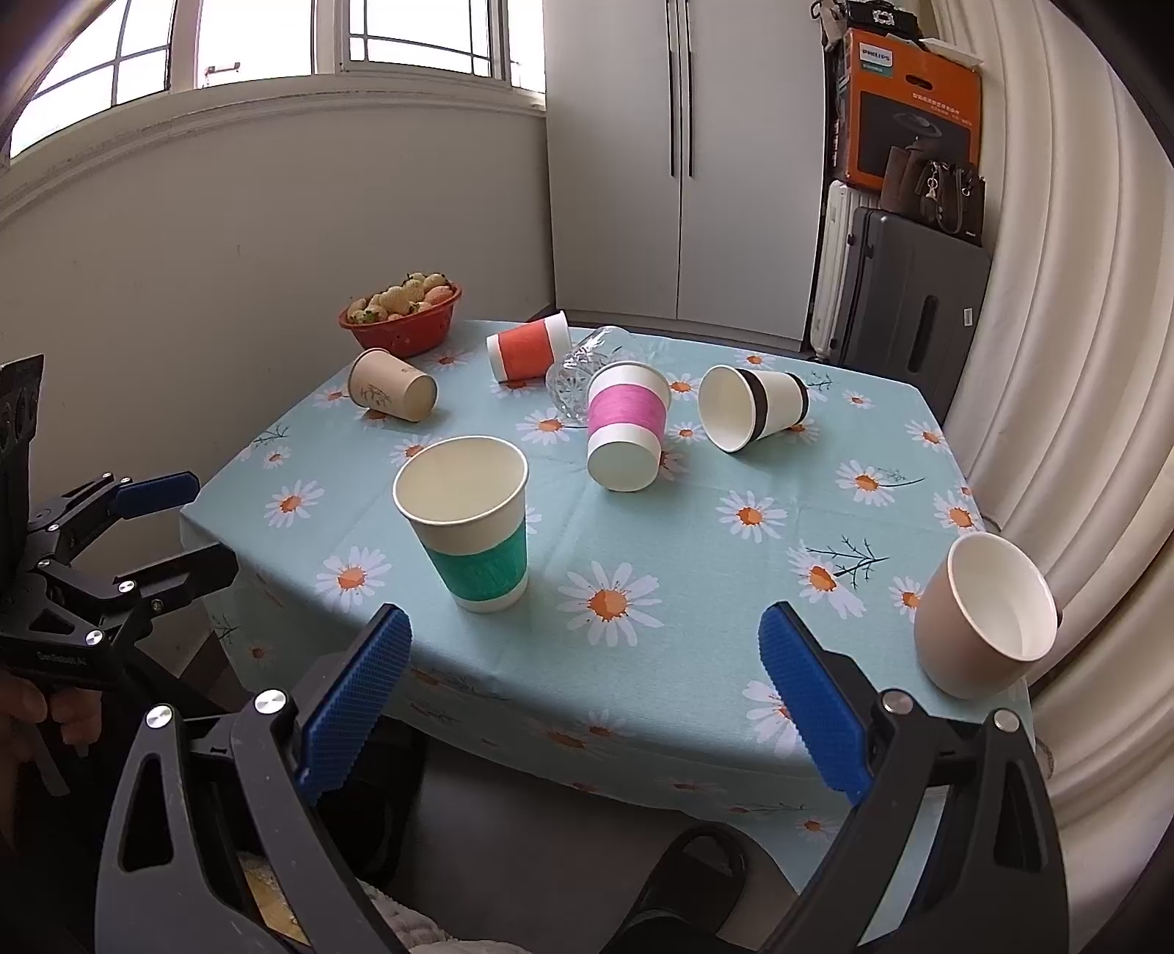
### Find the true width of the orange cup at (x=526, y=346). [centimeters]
9.1cm.

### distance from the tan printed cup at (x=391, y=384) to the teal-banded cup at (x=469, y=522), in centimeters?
28.3cm.

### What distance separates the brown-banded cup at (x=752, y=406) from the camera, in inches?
13.7in.

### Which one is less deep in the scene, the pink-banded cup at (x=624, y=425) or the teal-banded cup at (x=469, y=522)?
The teal-banded cup.

